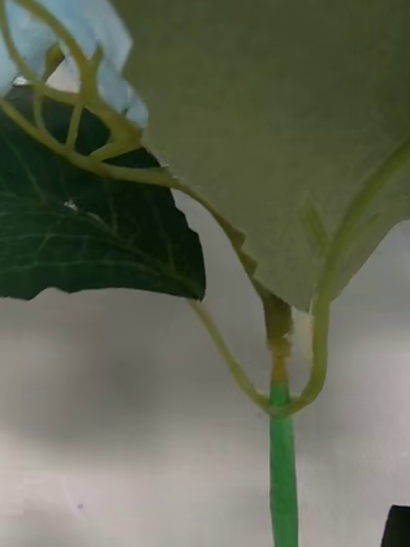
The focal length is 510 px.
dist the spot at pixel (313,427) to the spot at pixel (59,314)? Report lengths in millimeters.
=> 68
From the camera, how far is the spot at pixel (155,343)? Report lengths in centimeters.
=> 12.5
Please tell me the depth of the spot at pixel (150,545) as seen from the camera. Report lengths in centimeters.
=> 12.6
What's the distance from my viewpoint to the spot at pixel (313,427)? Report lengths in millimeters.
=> 126
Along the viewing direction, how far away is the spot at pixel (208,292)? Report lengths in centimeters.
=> 12.5
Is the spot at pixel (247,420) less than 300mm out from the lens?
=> yes
